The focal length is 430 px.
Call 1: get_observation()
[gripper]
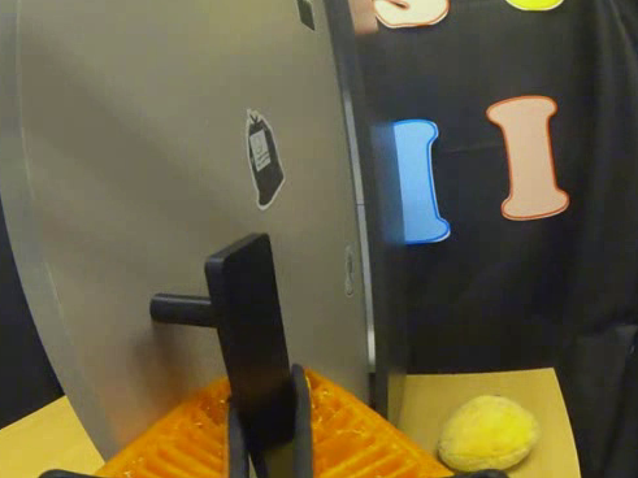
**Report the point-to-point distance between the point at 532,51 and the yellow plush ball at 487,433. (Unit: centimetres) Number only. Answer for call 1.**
88.7

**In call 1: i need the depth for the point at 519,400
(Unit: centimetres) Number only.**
73.2

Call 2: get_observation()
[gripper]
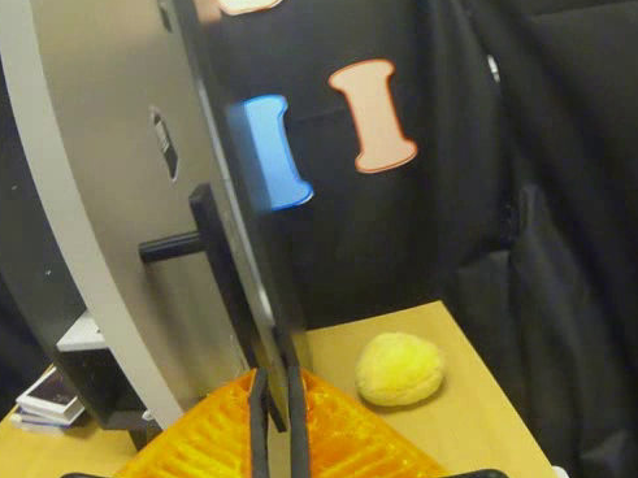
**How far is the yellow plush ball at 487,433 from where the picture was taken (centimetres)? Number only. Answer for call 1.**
56.7

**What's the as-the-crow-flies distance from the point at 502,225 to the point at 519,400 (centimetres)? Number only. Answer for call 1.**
43.9

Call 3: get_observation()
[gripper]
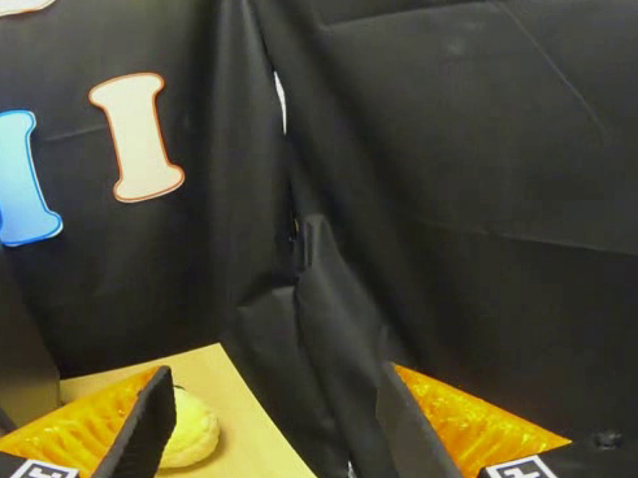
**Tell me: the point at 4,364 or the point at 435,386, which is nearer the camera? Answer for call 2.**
point at 435,386

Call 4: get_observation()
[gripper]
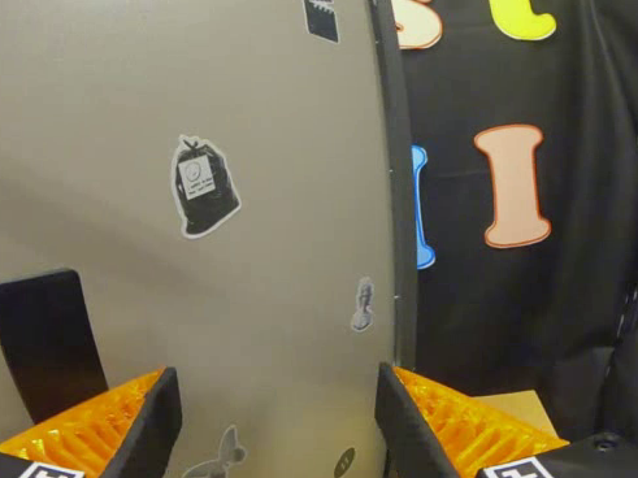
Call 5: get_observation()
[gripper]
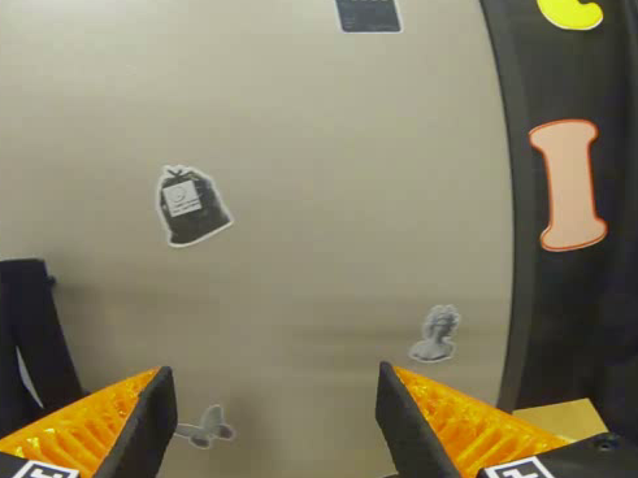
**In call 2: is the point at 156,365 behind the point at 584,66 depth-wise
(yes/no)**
No

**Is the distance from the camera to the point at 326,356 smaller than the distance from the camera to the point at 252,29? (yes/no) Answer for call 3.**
No

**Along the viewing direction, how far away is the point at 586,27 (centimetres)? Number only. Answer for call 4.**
77.6

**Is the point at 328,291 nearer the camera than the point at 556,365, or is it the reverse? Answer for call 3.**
point at 556,365

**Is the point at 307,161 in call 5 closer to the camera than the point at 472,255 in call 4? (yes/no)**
Yes

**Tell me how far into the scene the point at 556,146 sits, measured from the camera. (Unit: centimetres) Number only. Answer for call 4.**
84.8

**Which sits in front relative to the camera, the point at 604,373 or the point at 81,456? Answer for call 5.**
point at 81,456

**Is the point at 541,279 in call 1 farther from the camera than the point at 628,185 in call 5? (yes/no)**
Yes

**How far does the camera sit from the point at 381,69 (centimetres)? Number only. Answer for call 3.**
62.0

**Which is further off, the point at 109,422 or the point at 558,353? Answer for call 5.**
point at 558,353

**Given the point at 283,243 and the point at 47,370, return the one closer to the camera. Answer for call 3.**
point at 47,370

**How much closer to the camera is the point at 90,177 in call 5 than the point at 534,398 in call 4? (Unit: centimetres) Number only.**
53.9

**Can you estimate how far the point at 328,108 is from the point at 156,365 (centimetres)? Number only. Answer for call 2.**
92.4

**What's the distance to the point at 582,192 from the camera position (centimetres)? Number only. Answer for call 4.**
85.3

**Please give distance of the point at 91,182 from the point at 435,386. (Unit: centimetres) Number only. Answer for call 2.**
73.3

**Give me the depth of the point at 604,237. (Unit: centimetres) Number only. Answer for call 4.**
81.0

